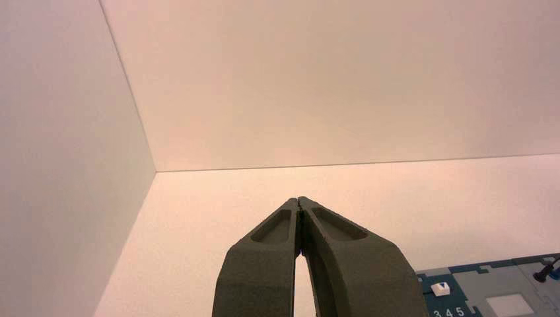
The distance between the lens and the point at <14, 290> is 31 cm.
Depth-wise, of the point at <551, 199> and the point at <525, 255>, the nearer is the point at <525, 255>.
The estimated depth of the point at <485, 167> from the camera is 68 cm.
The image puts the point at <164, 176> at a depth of 67 cm.
